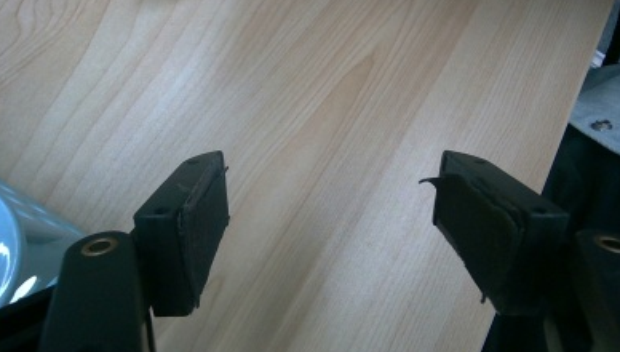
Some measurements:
<question>What's the z-distance of the point at <315, 284> from the camera (mm)? No need to be exact. Number only.</question>
<answer>163</answer>
<question>What's the z-distance of the point at <470, 218> from the camera (mm)? No need to be exact. Number only.</question>
<answer>89</answer>
<question>What's the z-distance of the point at <246, 308> from the camera (mm)? No need to be exact. Number only.</question>
<answer>155</answer>
<question>What's the z-distance of the point at <10, 69> from the camera (mm)? No need to be exact. Number only.</question>
<answer>167</answer>
